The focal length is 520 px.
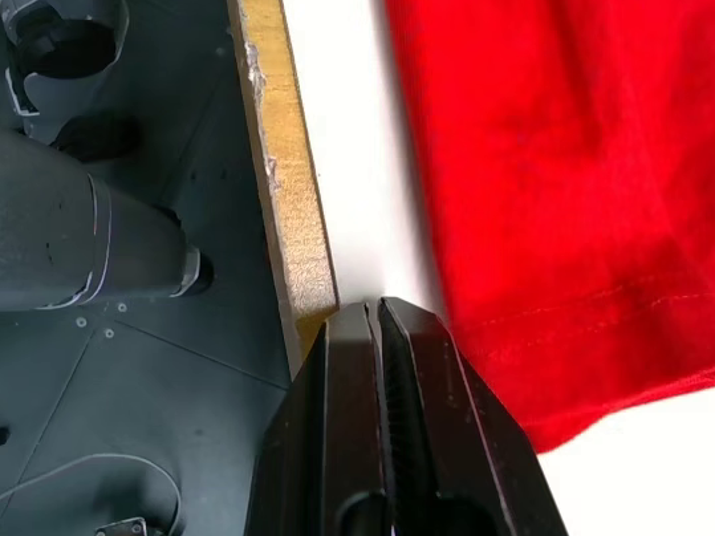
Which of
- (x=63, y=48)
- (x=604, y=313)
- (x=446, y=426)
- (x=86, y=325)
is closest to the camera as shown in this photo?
(x=446, y=426)

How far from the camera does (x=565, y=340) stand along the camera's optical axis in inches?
3.94

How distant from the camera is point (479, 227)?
0.107 metres

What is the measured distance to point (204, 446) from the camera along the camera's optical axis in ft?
2.519

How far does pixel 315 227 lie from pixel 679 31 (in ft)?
0.329

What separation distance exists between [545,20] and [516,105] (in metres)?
0.023

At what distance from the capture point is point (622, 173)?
0.353ft

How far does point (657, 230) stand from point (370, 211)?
0.058m

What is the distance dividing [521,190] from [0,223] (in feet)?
0.707

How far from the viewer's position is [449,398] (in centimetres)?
6.7

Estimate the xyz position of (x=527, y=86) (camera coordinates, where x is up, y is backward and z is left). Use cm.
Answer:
(4.0, -11.4, -3.7)

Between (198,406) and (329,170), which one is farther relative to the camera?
(198,406)

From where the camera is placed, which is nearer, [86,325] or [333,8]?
[333,8]

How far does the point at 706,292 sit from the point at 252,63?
0.336 ft

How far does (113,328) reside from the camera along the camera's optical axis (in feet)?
2.494

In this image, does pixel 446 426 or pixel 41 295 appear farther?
pixel 41 295

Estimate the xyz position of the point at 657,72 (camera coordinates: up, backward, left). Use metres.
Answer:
(0.047, -0.124, -0.072)

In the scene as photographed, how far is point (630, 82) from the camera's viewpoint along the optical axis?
0.112m

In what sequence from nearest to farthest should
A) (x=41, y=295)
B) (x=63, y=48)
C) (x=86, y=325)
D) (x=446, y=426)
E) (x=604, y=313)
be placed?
(x=446, y=426) → (x=604, y=313) → (x=41, y=295) → (x=63, y=48) → (x=86, y=325)

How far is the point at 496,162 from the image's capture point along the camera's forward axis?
0.110 metres

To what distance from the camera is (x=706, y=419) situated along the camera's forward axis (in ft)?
0.361

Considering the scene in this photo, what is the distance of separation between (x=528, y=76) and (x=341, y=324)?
0.072 metres

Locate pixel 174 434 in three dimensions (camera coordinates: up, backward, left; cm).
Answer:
(-24.5, -76.1, 26.9)
